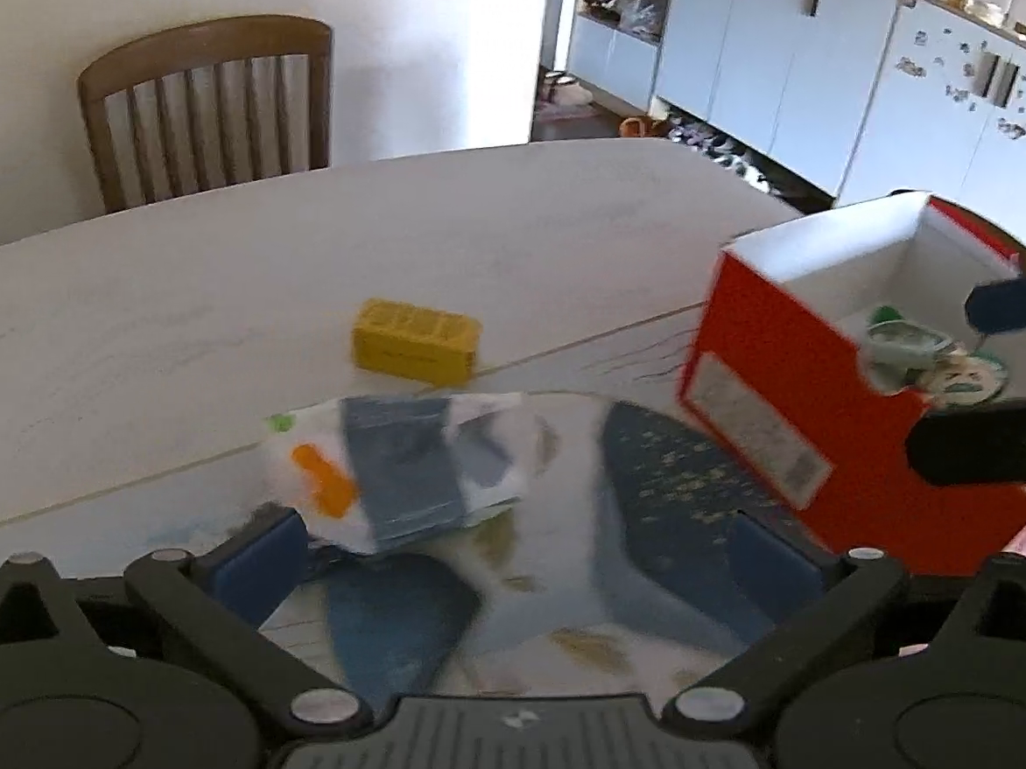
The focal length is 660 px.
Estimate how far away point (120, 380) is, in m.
0.345
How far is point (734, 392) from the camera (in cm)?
34.5
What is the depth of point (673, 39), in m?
2.443
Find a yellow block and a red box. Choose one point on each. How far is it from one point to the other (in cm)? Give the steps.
Yellow block: pixel (401, 339), depth ≈ 36.0 cm
Red box: pixel (776, 379), depth ≈ 31.6 cm
Gap across the image ≈ 19.7 cm
Depth gap = 36.0 − 31.6 = 4.4 cm
Total distance = √(gap across the image² + depth gap²) = √(19.7² + 4.4²) = 20.2 cm
